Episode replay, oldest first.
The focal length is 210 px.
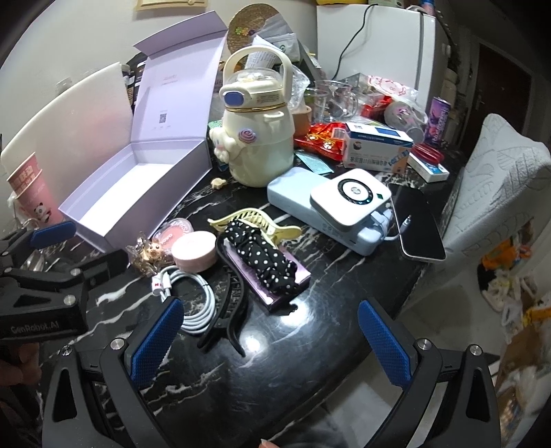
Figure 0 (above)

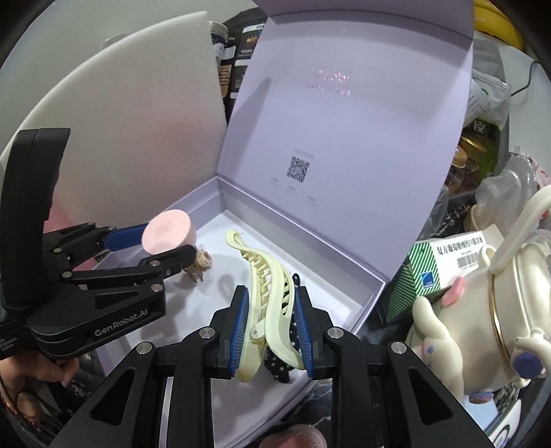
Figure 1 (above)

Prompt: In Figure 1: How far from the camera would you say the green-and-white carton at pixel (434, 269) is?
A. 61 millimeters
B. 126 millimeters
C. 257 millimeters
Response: B. 126 millimeters

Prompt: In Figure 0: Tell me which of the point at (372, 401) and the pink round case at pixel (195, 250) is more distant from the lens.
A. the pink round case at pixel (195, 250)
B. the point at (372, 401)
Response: B. the point at (372, 401)

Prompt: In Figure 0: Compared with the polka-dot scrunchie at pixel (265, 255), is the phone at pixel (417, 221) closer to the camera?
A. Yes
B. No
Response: B. No

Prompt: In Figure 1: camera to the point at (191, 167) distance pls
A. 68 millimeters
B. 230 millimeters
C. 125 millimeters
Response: B. 230 millimeters

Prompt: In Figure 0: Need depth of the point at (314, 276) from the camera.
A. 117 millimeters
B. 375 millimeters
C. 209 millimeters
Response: C. 209 millimeters

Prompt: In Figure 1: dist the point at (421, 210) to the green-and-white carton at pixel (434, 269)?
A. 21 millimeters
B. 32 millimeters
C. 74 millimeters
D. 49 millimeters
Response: D. 49 millimeters

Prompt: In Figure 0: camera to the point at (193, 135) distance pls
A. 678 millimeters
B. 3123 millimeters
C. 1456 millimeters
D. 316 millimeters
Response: D. 316 millimeters

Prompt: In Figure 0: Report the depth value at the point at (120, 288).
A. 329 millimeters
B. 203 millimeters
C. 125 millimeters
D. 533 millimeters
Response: B. 203 millimeters

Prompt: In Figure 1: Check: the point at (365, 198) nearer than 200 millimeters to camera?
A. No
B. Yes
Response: B. Yes

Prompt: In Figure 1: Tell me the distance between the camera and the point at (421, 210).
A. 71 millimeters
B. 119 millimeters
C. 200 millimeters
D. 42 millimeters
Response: B. 119 millimeters

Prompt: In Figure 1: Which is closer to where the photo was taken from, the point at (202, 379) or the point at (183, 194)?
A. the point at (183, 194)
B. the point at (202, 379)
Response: B. the point at (202, 379)

